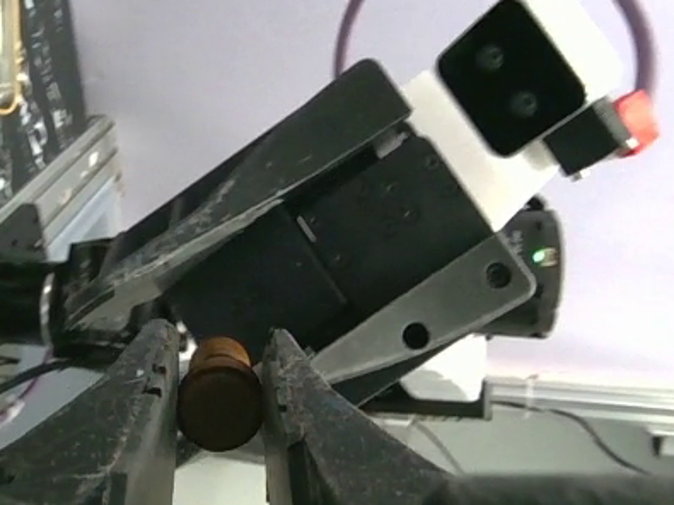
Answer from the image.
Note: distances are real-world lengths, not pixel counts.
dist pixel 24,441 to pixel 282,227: 15.8 cm
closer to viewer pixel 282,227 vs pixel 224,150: pixel 282,227
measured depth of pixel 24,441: 8.3 cm
